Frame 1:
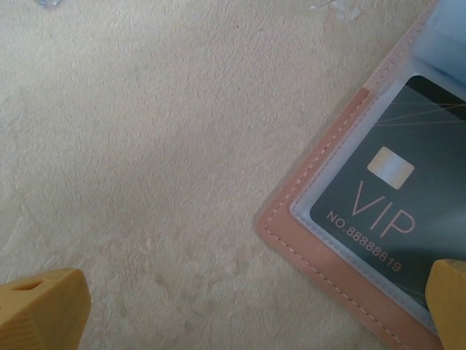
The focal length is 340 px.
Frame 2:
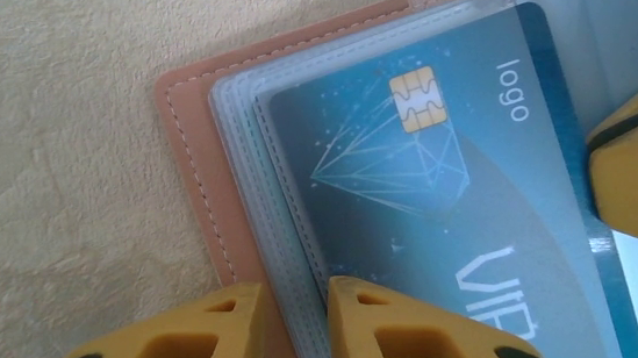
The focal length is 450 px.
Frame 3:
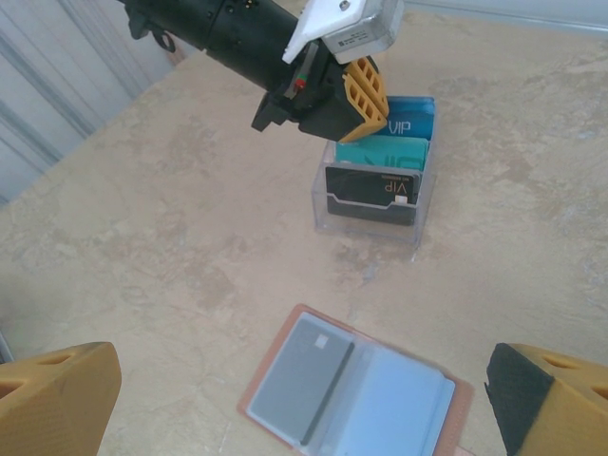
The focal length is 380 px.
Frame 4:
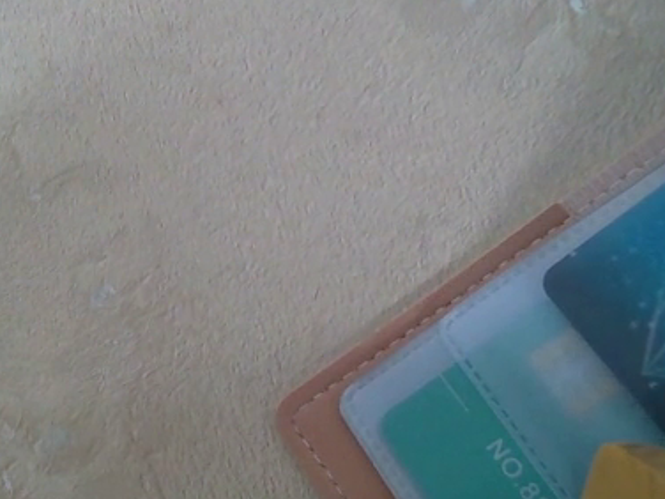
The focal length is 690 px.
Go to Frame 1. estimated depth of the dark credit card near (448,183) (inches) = 3.9
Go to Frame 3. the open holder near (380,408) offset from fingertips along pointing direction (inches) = 4.6
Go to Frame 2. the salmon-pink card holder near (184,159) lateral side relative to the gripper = left
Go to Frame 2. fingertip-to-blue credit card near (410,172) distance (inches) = 1.4
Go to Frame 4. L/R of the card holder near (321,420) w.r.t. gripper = right
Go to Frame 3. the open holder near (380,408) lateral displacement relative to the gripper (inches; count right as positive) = 2.2
